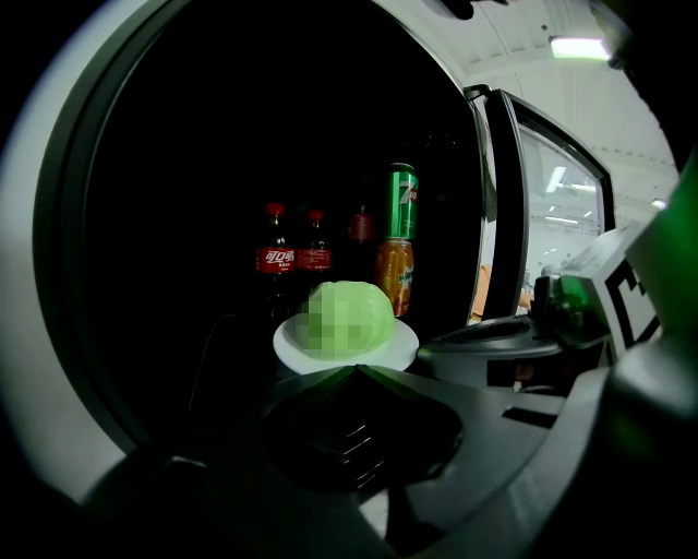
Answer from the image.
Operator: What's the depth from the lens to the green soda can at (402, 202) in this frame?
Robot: Close to 8.5 in.
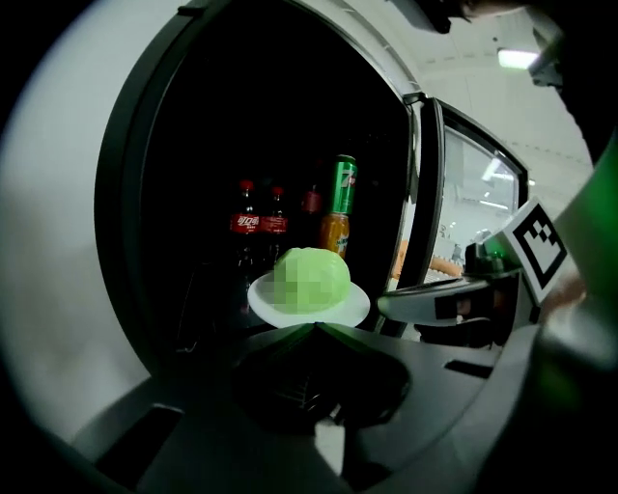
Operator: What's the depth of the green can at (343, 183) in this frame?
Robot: Close to 10.0 in.
